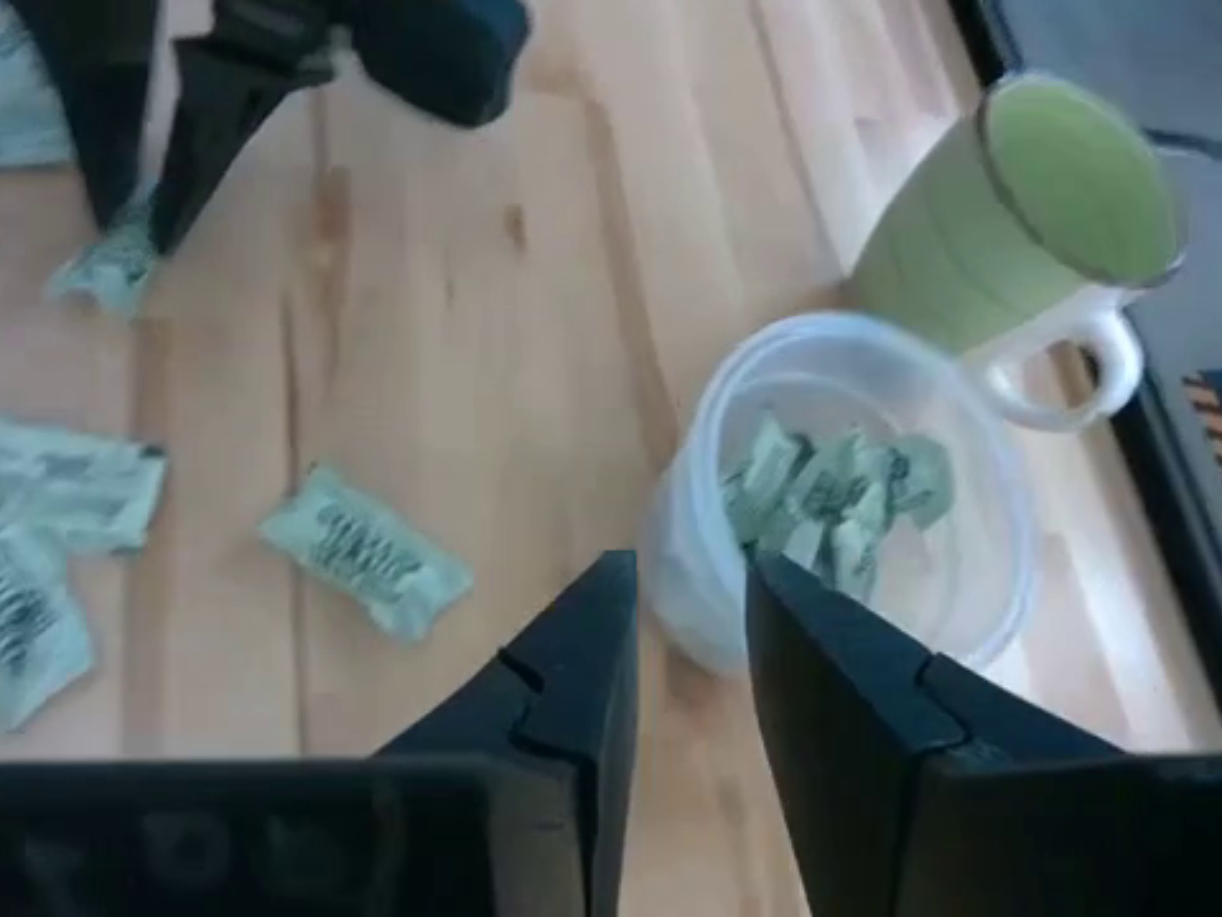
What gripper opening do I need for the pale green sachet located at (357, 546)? 2.7 cm
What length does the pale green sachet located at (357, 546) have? 5.5 cm
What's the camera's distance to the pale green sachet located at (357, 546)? 24.5 cm
